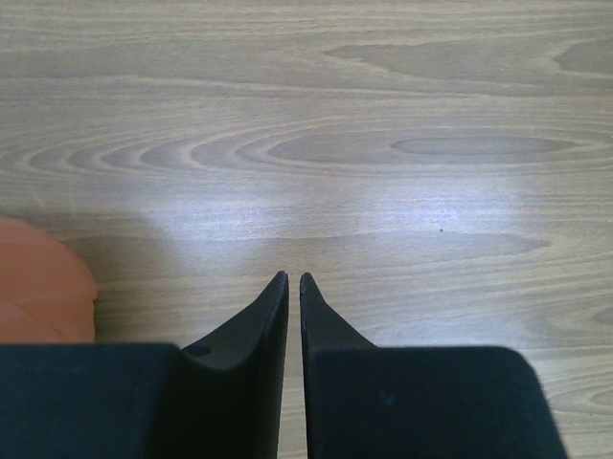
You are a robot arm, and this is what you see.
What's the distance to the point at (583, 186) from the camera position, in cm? Maybe 30.4 cm.
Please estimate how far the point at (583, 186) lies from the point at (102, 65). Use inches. ~15.2 in
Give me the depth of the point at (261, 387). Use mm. Approximately 85 mm.
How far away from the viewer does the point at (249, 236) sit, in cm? The camera is 27.8 cm from the point at (249, 236).
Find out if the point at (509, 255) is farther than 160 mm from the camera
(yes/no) Yes
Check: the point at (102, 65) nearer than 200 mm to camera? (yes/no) No
